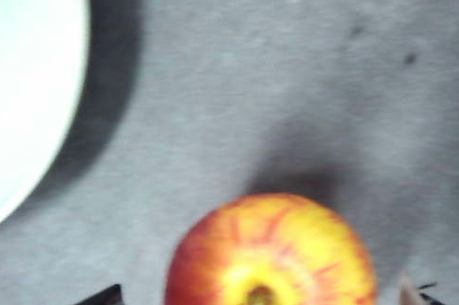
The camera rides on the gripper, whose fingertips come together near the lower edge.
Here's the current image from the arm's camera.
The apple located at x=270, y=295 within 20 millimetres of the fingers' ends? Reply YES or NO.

YES.

